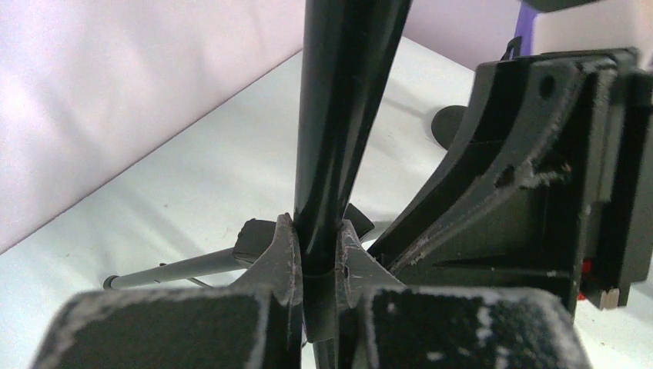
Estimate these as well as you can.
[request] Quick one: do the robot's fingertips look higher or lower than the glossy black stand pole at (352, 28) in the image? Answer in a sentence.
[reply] In the image, the robot's fingertips appear lower than the glossy black stand pole at (352, 28).
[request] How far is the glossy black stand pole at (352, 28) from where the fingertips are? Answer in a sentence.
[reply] The glossy black stand pole at (352, 28) is located 4.1 in from the end effector's fingertips.
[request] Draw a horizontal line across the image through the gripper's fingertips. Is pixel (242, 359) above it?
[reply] No.
